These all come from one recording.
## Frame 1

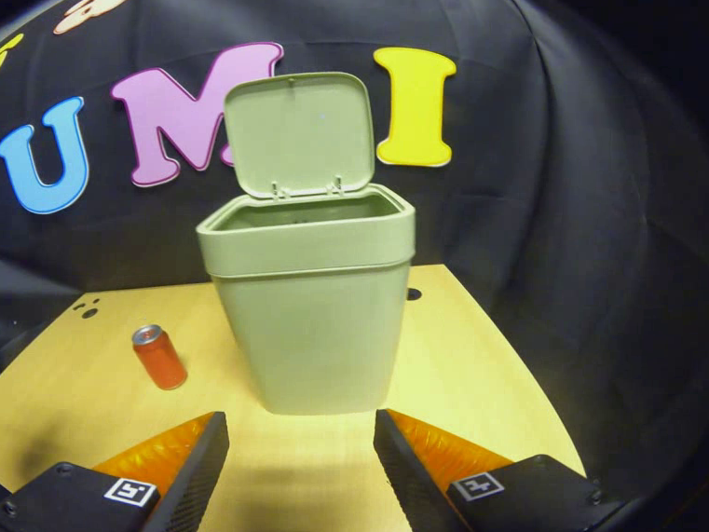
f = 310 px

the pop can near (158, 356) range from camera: 35 cm
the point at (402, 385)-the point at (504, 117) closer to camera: the point at (402, 385)
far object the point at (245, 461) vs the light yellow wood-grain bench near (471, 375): the light yellow wood-grain bench near (471, 375)
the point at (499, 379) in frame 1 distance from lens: 40 cm
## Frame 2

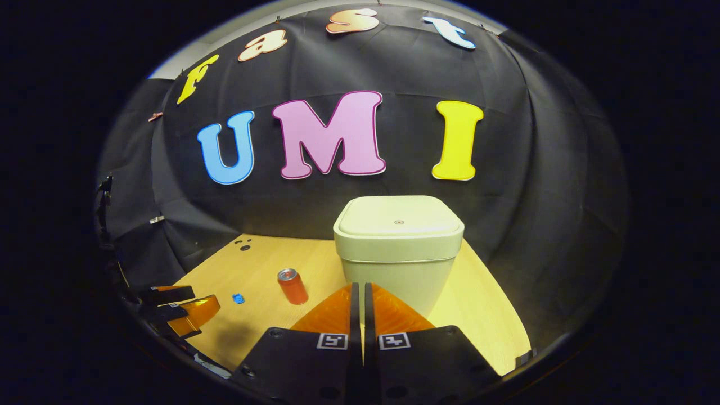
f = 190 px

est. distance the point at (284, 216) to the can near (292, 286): 40 cm
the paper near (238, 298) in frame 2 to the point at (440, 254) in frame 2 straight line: 58 cm
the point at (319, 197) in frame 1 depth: 40 cm
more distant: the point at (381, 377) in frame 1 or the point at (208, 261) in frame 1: the point at (381, 377) in frame 1
